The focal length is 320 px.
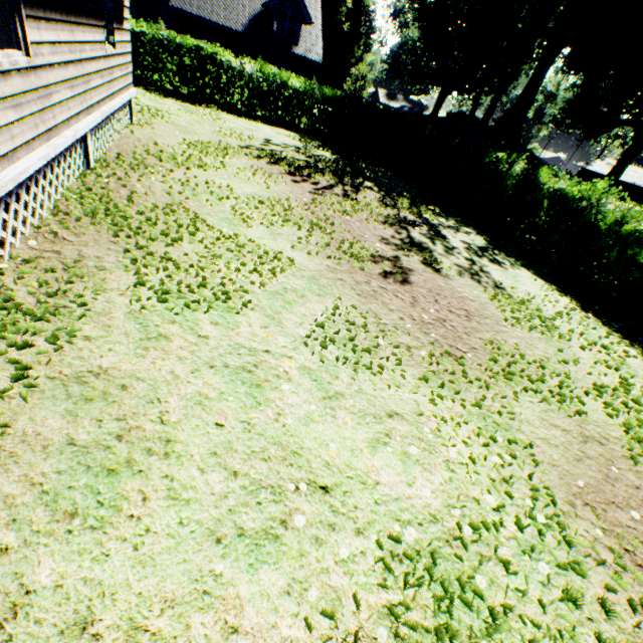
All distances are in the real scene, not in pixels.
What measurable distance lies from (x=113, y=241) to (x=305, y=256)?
3017 mm

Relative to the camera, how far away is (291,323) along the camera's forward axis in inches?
171

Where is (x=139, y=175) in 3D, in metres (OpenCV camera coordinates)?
(-3.77, -3.02, 6.64)

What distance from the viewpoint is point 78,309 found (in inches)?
137

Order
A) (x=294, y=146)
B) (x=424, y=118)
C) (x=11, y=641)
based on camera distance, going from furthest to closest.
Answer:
(x=424, y=118), (x=294, y=146), (x=11, y=641)

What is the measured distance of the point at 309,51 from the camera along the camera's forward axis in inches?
955

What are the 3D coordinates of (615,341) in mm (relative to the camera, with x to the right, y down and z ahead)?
(6109, 407, 6684)

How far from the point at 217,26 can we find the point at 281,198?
73.3 feet

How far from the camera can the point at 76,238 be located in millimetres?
4426

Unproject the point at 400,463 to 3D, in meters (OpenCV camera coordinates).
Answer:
(0.76, 1.36, 3.08)

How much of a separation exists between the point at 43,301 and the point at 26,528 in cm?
232

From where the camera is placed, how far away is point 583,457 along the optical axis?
3.72m

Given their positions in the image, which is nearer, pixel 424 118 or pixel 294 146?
pixel 294 146

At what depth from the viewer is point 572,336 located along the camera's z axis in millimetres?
6254

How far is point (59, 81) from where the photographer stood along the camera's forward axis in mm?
4684

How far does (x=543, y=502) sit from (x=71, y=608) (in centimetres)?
373

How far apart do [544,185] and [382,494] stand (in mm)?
11231

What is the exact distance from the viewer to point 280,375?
11.7 ft

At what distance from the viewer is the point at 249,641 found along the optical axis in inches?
72.9

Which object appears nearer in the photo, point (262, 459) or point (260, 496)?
point (260, 496)

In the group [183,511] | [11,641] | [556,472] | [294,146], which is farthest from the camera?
[294,146]

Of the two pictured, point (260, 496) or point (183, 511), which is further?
point (260, 496)

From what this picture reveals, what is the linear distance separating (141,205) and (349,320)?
4178mm
